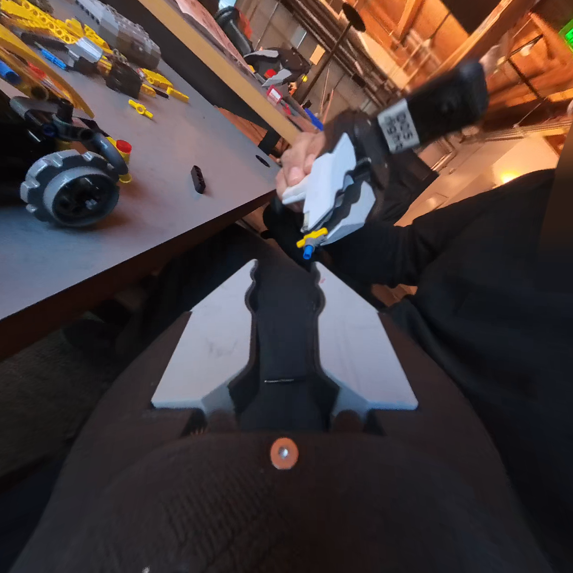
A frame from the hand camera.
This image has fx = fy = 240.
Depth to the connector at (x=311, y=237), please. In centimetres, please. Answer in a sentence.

Looking through the camera, the connector at (x=311, y=237) is about 15.6 centimetres away.

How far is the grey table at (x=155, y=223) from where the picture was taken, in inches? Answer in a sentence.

From the viewpoint of this photo, the grey table at (x=155, y=223) is 6.5 inches away.

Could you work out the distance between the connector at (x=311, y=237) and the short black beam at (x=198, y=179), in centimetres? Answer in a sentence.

distance from the connector at (x=311, y=237) to the short black beam at (x=198, y=179) is roughly 14.6 centimetres

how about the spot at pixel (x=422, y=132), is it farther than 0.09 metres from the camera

Yes

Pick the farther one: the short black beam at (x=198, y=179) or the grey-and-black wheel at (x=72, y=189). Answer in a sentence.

Seen from the camera, of the short black beam at (x=198, y=179) and the grey-and-black wheel at (x=72, y=189) the further one is the short black beam.

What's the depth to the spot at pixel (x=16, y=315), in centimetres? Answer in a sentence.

The estimated depth of the spot at pixel (x=16, y=315) from the camera is 8.9 centimetres.

